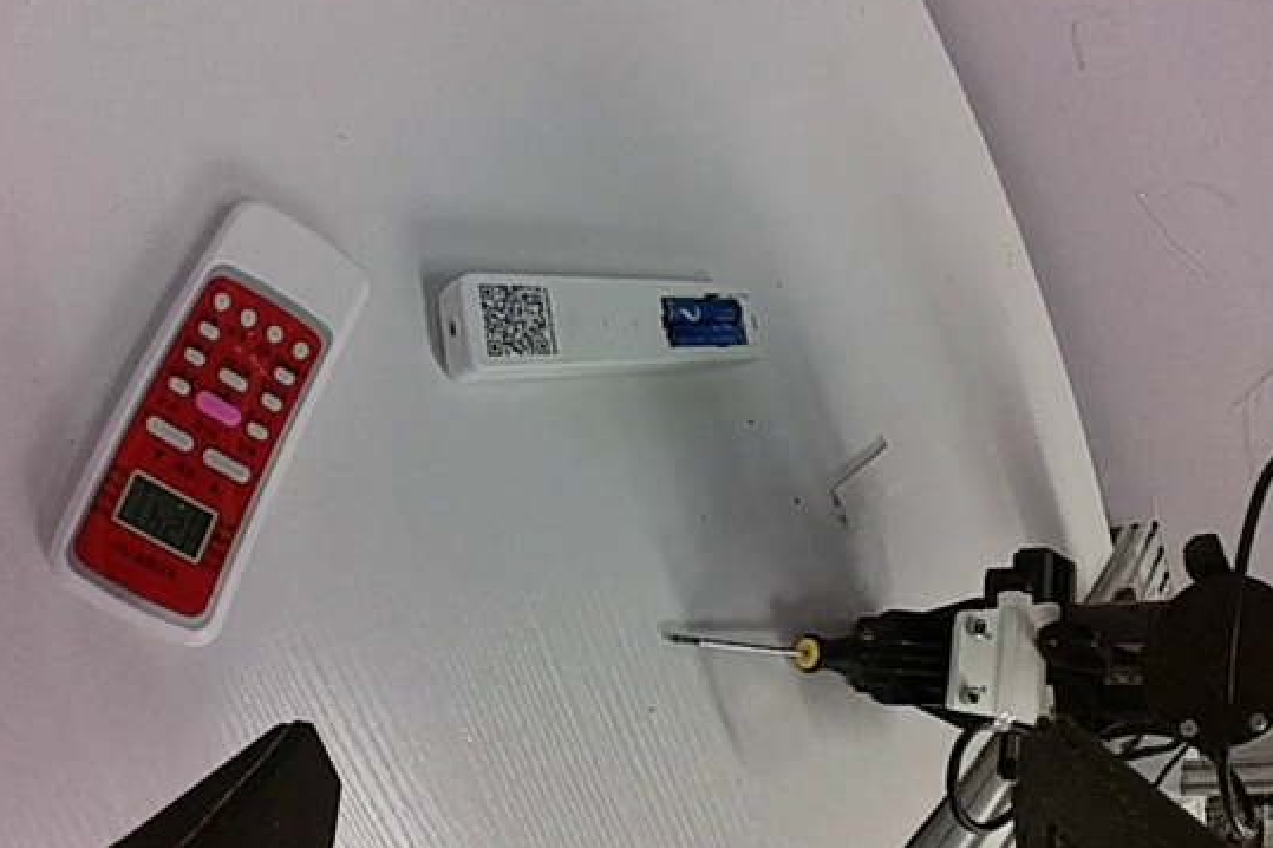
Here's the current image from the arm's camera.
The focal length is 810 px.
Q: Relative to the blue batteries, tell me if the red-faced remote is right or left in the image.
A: left
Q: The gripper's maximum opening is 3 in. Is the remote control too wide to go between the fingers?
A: nope
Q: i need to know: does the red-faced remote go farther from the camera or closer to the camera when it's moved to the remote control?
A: farther
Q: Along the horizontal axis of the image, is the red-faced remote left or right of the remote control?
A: left
